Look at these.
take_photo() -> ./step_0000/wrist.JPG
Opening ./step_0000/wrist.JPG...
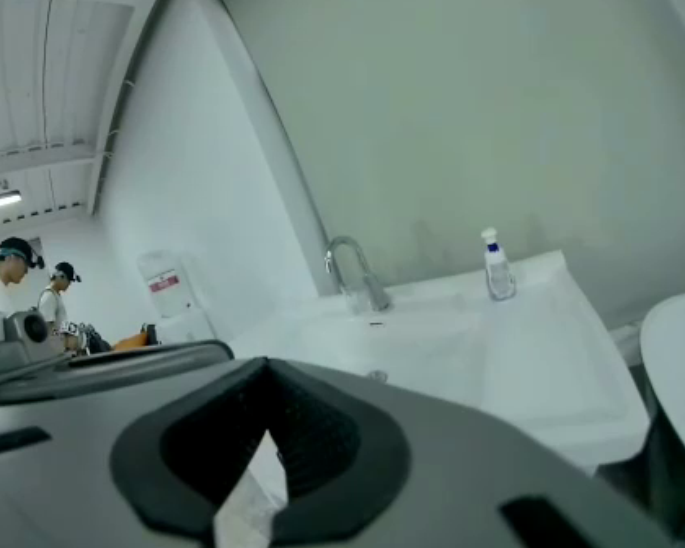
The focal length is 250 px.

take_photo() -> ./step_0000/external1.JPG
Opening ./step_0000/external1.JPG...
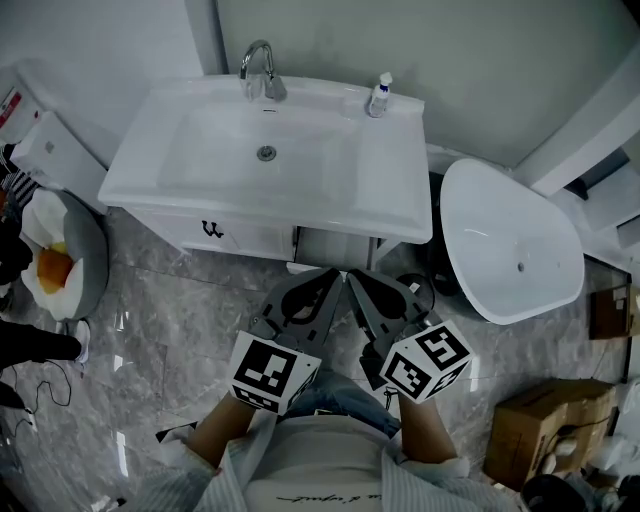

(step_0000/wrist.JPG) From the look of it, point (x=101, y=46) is 670mm from the camera.
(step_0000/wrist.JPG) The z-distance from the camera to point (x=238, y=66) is 751mm.
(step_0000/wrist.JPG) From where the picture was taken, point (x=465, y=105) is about 610mm away.
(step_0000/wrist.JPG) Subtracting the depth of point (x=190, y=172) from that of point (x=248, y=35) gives -276mm.
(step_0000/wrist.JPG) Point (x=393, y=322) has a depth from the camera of 675mm.
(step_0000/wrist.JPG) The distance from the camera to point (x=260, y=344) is 776mm.
